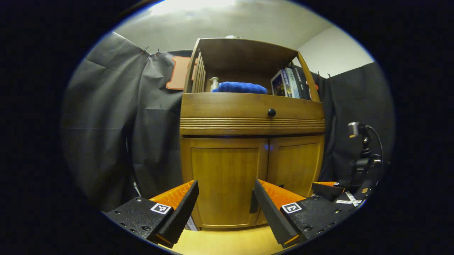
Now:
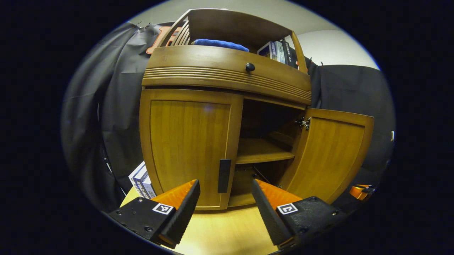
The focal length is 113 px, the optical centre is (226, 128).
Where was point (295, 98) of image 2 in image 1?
[310, 131]
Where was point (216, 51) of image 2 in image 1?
[240, 99]
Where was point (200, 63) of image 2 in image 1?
[229, 113]
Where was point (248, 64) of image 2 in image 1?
[270, 110]
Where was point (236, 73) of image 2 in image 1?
[260, 119]
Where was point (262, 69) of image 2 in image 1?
[281, 110]
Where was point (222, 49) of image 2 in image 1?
[245, 95]
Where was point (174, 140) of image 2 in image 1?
[213, 178]
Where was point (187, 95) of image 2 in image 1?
[223, 143]
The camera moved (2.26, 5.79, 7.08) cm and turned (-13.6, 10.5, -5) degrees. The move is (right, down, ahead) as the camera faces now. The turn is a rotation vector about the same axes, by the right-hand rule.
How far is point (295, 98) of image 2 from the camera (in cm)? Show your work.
Match in image 1: (310, 131)
Lens distortion: too large to triangulate
Depth: about 30.1 cm
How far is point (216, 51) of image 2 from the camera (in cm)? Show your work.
Match in image 1: (240, 99)
Lens distortion: too large to triangulate
Depth: about 23.4 cm
